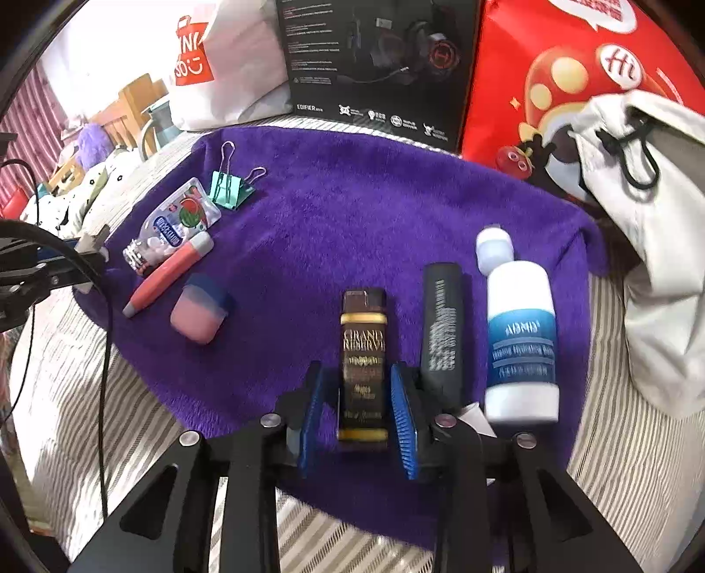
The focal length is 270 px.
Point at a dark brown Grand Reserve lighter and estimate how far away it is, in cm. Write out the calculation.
Position in the image: (363, 319)
Opposite edges: (341, 368), (385, 368)
Apparent span = 385 − 341 = 44 px
Actual span ≈ 2.0 cm
Distance from the camera = focal length × actual span ÷ apparent span = 270 × 2.0 ÷ 44 = 12.3 cm
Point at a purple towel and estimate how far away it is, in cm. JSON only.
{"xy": [343, 211], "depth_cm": 18.2}
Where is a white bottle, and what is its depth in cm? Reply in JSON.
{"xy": [522, 392], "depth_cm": 8.7}
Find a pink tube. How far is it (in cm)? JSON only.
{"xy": [199, 245], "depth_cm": 16.5}
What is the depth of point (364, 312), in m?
0.13
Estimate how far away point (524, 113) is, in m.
0.14
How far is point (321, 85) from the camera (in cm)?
23.0
